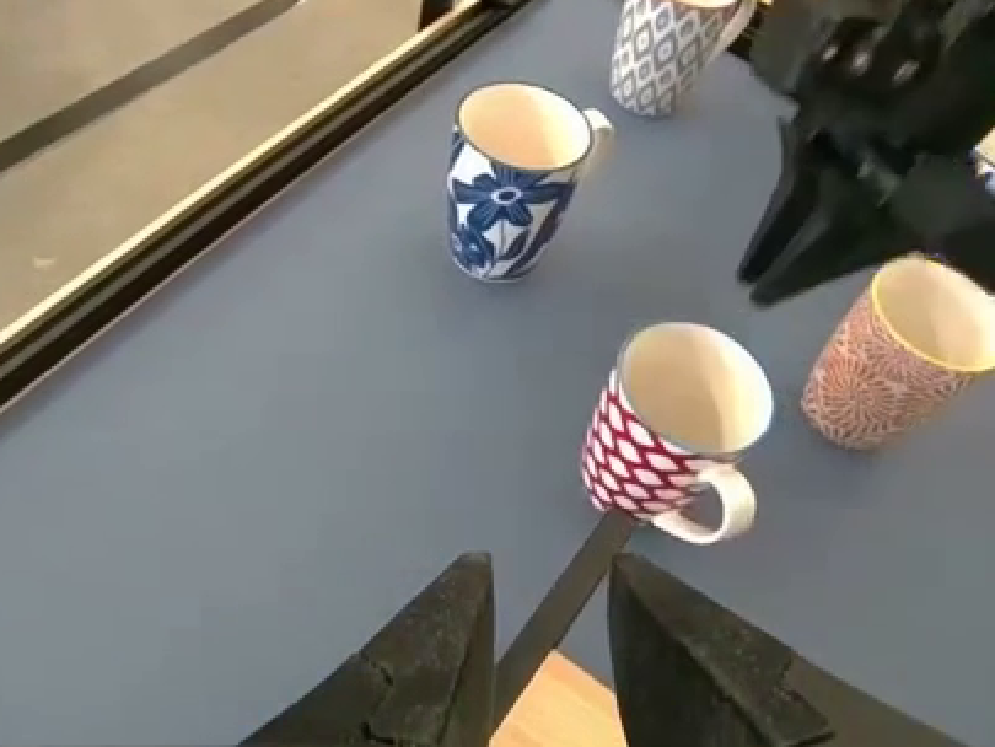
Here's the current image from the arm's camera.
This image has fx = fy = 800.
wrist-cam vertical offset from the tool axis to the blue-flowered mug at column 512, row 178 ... up 4.5 centimetres
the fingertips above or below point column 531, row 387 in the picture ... below
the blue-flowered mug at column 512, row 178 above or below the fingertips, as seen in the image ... above
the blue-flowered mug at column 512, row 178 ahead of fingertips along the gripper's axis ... 39.9 centimetres
